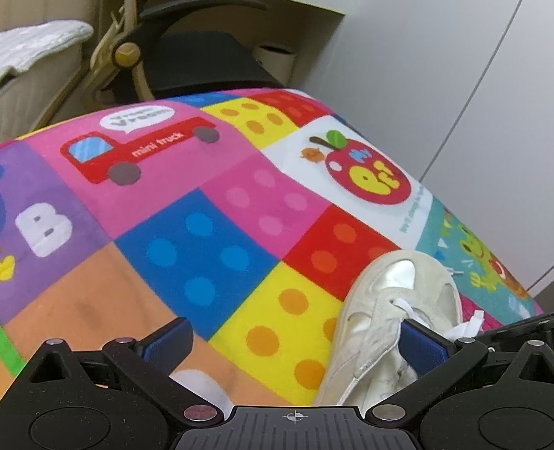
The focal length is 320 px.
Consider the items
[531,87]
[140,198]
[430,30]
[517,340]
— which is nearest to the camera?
[517,340]

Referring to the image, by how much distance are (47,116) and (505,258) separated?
109.6 cm

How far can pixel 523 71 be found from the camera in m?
0.42

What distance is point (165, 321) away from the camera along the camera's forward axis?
0.641 feet

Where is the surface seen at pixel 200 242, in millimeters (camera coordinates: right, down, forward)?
(-60, 14, 245)

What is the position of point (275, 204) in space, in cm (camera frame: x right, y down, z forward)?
(-0.1, -1.9, 30.1)

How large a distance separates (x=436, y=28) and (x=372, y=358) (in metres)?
0.82

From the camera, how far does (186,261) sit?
0.23 m

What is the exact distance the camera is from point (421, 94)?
0.71 meters

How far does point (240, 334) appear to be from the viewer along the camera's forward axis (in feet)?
0.68

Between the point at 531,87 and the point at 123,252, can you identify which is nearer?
the point at 123,252

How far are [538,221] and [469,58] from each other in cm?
38.3

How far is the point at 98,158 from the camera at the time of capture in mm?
252

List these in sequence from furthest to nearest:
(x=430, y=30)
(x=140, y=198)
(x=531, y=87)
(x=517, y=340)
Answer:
(x=430, y=30) > (x=531, y=87) > (x=140, y=198) > (x=517, y=340)

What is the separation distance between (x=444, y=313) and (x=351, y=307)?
72 mm

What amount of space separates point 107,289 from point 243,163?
183 mm

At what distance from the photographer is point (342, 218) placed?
1.030 ft

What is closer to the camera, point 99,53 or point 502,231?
point 502,231

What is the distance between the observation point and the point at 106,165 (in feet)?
0.82

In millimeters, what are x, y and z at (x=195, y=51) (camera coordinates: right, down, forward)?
(-240, -505, 813)

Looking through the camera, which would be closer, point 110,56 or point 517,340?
point 517,340

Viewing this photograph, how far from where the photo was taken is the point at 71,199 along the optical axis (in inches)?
8.50

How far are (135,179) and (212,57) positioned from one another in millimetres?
709
